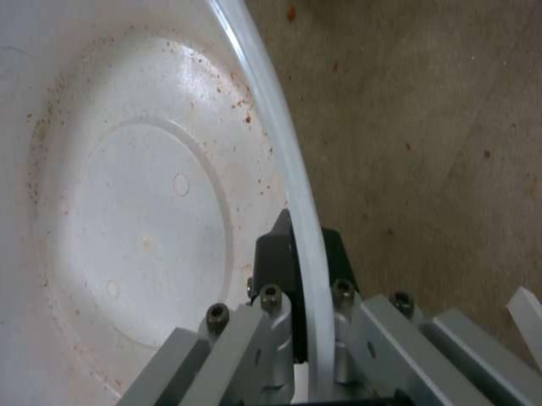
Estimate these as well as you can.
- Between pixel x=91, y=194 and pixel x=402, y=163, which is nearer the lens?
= pixel x=91, y=194
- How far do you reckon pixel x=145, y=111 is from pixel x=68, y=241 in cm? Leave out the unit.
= 9.2
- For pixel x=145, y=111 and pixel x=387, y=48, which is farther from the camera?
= pixel x=387, y=48
